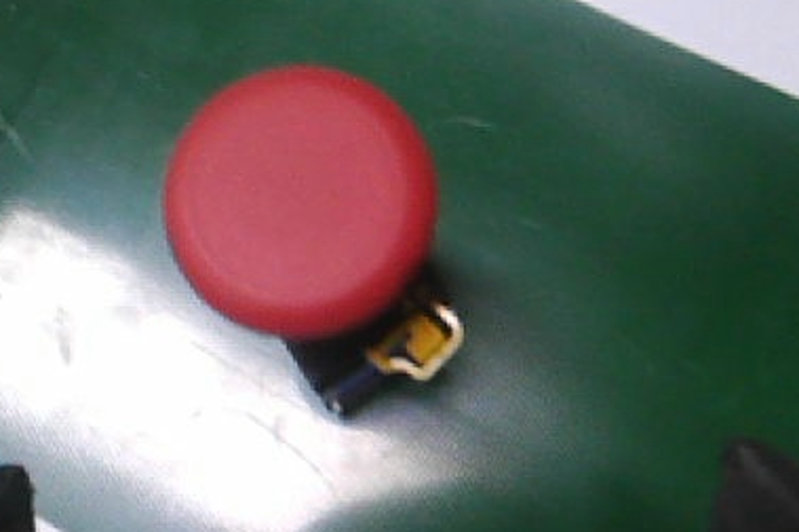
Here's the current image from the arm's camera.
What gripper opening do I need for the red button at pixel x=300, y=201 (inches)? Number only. 1.5
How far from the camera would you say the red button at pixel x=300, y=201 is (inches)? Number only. 5.7
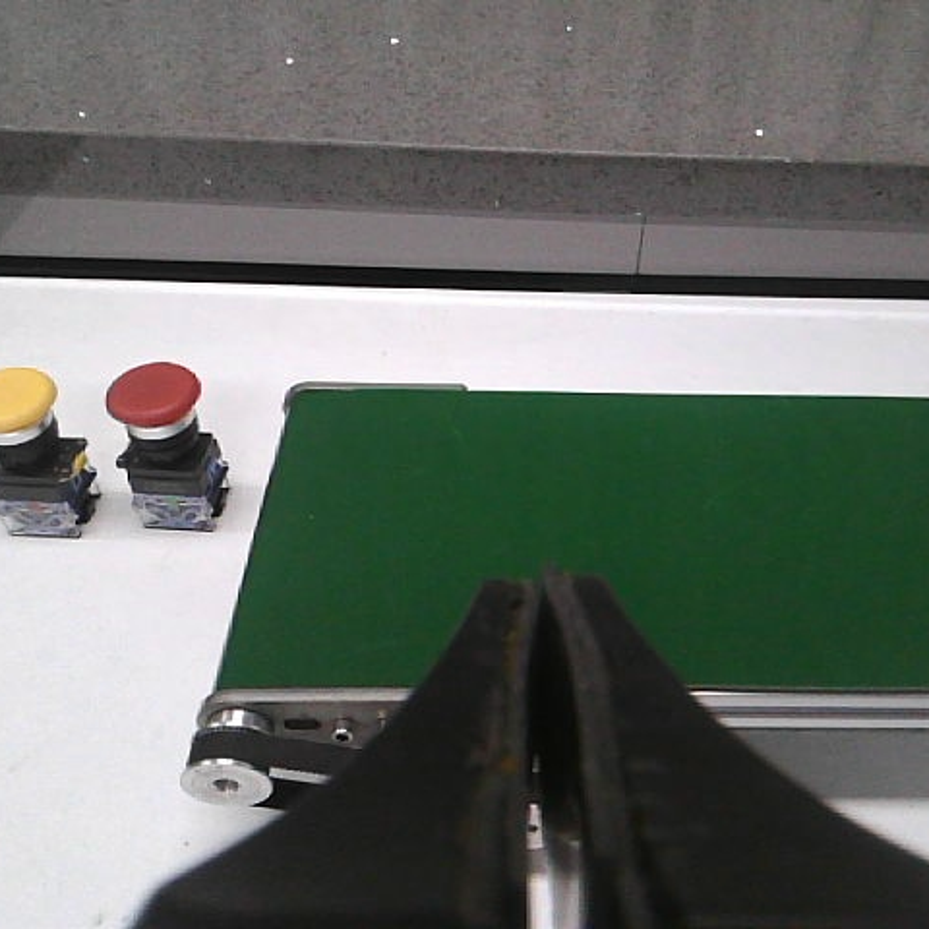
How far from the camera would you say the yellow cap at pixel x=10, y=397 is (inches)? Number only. 15.7
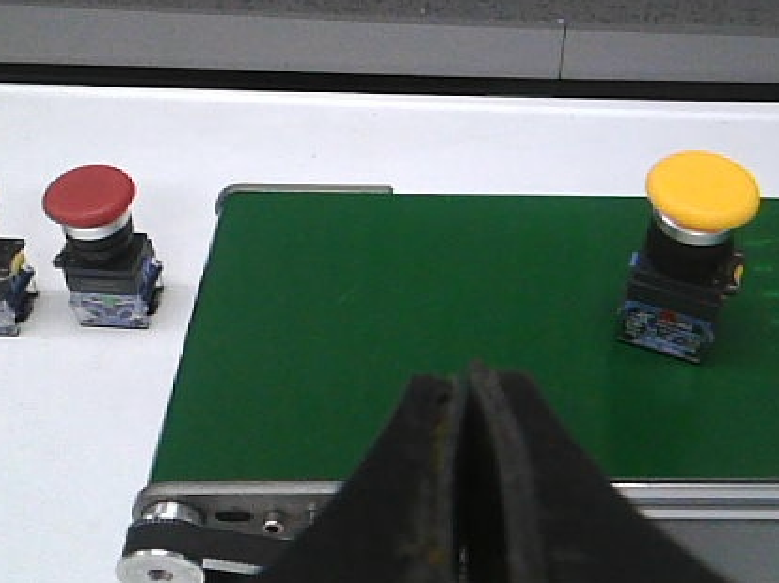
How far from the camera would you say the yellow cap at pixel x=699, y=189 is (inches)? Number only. 12.2
